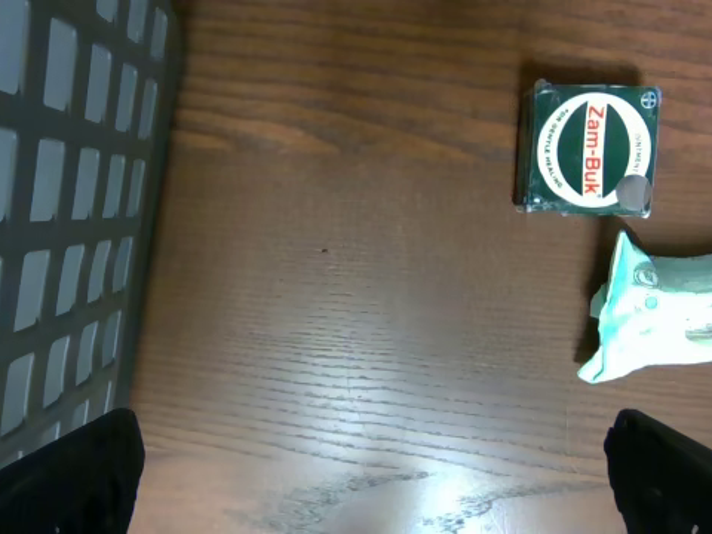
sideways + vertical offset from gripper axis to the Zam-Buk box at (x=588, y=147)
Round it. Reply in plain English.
Needs 4 inches to the right and 1 inch up to point at the Zam-Buk box at (x=588, y=147).
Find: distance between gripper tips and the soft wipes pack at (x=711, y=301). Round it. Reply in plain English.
Looks like 8 inches.
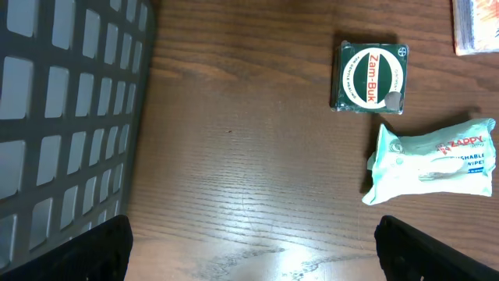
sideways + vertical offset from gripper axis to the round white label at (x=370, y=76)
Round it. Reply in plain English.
Needs 4 inches to the right and 1 inch up to point at the round white label at (x=370, y=76).
